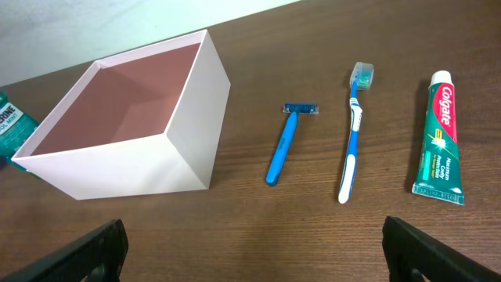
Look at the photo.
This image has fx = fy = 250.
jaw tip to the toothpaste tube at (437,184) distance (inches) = 7.3
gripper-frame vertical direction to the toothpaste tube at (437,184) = down
